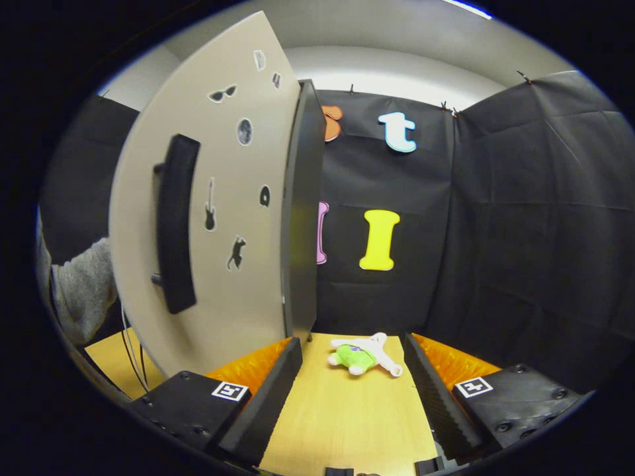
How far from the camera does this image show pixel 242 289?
26.2 centimetres

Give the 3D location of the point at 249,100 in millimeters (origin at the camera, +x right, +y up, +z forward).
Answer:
(-102, 209, 222)

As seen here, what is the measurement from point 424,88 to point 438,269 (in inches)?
46.62

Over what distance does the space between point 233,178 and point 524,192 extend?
33.25 inches

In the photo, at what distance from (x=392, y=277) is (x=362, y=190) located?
0.457 meters

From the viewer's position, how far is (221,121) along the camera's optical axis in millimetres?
182

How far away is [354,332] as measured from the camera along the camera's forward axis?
0.919 metres

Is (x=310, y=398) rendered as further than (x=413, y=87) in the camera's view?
No

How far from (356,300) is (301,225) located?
57.6 centimetres

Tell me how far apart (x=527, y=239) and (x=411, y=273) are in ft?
1.760

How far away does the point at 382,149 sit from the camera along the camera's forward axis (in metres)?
0.846

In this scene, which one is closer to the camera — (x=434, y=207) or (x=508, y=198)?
(x=508, y=198)

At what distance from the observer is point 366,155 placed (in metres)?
0.852

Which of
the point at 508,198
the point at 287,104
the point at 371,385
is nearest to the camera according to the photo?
the point at 287,104

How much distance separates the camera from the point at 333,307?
907 millimetres

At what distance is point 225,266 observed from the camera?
22.6cm

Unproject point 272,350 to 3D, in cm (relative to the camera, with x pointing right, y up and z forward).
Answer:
(-3.3, -8.4, 12.3)

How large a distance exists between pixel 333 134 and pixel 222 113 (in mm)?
793

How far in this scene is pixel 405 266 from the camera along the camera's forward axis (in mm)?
874

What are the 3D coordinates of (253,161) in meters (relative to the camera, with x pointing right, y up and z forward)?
(-0.093, 0.121, 0.274)

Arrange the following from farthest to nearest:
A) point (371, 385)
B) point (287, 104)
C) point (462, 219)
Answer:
point (462, 219) > point (371, 385) > point (287, 104)

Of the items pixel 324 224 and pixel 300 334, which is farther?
pixel 324 224

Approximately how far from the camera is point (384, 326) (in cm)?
90.9
